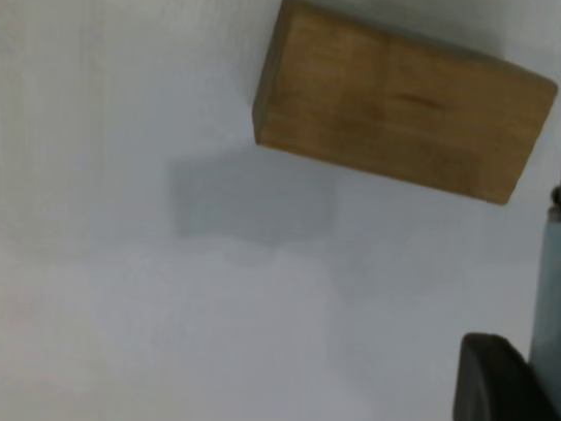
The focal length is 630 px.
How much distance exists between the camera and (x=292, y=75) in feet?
0.466

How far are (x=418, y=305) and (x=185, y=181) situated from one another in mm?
85

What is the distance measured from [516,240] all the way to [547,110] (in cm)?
5.8

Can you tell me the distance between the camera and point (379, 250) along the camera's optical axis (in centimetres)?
19.2

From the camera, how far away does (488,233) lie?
0.635 ft

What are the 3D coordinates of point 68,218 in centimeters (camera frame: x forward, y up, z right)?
(17.9, -0.2, -6.0)

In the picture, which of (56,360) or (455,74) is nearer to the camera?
(455,74)

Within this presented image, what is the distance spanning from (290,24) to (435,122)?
0.041m

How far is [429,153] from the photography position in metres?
0.151

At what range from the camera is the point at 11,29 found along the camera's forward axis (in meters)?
0.158

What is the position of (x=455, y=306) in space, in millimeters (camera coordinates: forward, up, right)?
(203, -31, 56)

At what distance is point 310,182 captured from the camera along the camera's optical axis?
18.1 centimetres

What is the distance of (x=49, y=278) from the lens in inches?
7.29

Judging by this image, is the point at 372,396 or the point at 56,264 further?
the point at 372,396

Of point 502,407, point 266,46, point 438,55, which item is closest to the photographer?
point 502,407

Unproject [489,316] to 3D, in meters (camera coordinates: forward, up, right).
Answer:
(0.206, -0.035, 0.068)

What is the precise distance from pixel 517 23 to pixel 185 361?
5.50 inches

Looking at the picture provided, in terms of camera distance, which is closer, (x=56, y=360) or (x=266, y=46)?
(x=266, y=46)

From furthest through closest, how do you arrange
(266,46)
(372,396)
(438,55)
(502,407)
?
(372,396) → (266,46) → (438,55) → (502,407)

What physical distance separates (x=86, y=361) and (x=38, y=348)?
0.048ft

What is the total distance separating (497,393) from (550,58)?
110mm

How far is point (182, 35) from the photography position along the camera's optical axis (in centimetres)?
16.2

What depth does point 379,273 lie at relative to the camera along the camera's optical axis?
0.642 ft
